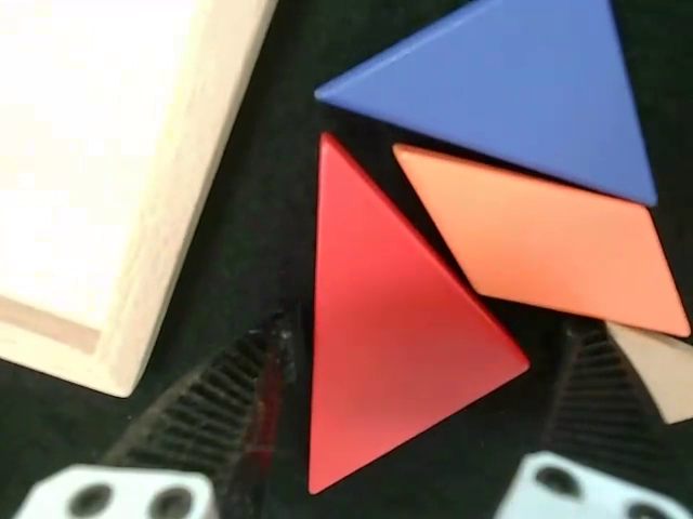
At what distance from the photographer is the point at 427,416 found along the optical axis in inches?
4.70

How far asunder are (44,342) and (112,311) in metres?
0.018

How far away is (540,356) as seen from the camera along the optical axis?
0.119 metres

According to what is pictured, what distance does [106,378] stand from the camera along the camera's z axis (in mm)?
115

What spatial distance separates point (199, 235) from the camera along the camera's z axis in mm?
105

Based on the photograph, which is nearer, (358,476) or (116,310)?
(116,310)

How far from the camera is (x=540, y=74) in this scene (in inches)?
3.22

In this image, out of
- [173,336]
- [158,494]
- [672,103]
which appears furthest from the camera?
[173,336]

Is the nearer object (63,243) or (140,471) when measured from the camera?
(140,471)

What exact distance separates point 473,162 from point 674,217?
0.047 metres

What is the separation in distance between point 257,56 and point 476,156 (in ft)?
0.149

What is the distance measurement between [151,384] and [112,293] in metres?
0.030

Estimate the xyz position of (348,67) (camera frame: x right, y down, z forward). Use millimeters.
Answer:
(1, -34, 90)

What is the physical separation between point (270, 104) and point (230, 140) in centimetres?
1.1

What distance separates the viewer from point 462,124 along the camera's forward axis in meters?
0.085

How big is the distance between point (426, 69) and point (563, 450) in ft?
0.216

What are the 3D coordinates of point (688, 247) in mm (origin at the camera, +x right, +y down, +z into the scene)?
(75, -1, 106)

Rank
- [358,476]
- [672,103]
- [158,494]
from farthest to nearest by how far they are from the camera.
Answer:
[358,476] → [672,103] → [158,494]

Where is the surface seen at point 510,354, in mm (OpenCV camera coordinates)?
(38, 23, 111)

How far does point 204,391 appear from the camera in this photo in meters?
0.094

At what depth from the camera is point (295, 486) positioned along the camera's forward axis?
0.464 ft

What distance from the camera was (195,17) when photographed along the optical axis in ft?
0.273
